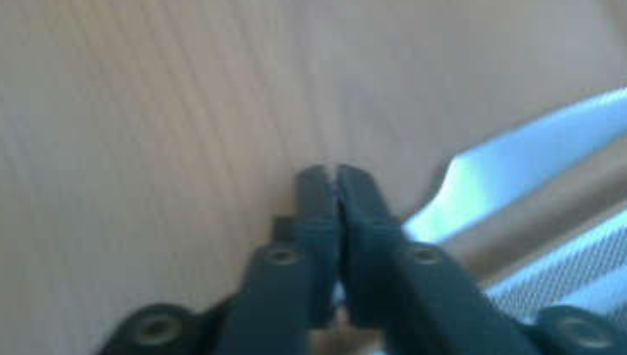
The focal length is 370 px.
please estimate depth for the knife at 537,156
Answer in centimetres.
I'd estimate 13.2 centimetres.
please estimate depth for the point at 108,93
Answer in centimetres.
I'd estimate 12.5 centimetres.
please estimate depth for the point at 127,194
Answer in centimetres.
I'd estimate 12.4 centimetres.
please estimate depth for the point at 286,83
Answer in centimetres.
I'd estimate 13.4 centimetres.
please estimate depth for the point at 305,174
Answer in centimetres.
I'd estimate 9.9 centimetres.
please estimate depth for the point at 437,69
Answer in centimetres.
I'd estimate 14.1 centimetres.
